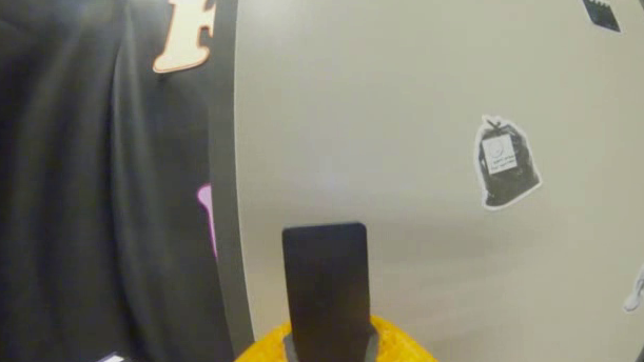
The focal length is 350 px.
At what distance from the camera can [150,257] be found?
2.591 feet

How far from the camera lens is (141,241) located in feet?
2.607

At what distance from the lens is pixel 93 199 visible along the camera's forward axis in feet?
2.395

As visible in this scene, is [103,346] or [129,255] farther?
[129,255]

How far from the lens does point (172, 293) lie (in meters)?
0.777

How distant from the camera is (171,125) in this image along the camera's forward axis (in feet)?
2.740

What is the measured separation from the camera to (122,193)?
2.630ft

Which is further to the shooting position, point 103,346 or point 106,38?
point 106,38

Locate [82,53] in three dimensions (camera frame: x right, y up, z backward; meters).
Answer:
(-0.646, 0.386, -0.700)

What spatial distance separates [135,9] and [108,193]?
0.696 m

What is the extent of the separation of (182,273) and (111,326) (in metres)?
0.262

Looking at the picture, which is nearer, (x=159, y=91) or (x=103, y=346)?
(x=103, y=346)

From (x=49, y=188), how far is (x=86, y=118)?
24.7 centimetres

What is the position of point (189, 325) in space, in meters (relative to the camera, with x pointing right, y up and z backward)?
(-0.341, -0.420, -0.762)

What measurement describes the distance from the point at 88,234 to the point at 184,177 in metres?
0.302

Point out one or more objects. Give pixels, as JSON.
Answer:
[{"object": "shoe cabinet door", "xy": [395, 100]}]

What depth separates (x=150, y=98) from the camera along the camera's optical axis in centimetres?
84.7

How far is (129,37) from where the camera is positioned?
2.856 feet
